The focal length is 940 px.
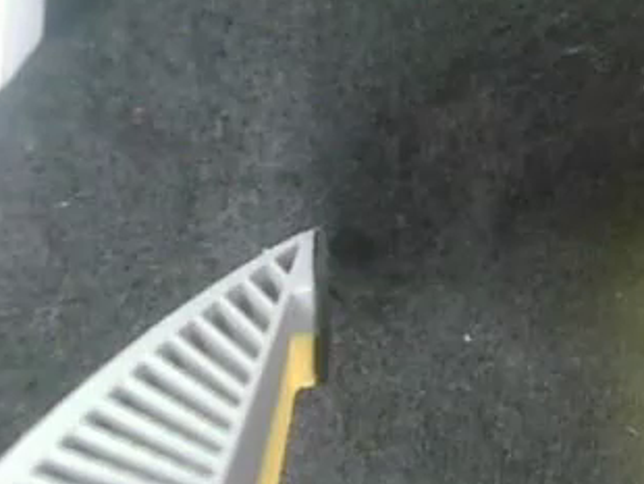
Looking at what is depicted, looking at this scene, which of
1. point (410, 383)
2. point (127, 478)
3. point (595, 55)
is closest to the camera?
point (127, 478)

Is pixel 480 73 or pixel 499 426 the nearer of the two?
pixel 480 73

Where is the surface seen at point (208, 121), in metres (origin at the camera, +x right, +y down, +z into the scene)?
(-0.015, -0.016, 0.123)

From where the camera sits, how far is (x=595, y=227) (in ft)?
0.415

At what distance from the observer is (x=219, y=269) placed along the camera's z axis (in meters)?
0.132

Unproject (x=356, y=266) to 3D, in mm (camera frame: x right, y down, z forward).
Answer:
(5, 3, 131)

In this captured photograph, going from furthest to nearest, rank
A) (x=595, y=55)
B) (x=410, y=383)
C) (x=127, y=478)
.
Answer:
(x=410, y=383) > (x=595, y=55) > (x=127, y=478)

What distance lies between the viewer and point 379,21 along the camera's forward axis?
11.6cm

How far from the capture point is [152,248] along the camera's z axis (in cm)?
13.1

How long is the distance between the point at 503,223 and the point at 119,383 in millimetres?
57

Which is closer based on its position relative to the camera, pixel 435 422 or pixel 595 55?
pixel 595 55

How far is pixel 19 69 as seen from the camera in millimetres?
121

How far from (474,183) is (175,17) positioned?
4.4cm

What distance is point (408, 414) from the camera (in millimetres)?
141

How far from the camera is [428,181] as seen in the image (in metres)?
0.125

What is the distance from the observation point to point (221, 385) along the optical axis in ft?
0.306

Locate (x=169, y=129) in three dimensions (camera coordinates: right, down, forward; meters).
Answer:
(-0.020, -0.015, 0.124)

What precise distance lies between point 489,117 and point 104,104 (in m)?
0.049

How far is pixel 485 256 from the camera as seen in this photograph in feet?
0.425

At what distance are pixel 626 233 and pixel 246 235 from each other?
0.170ft

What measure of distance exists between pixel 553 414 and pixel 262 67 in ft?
0.217
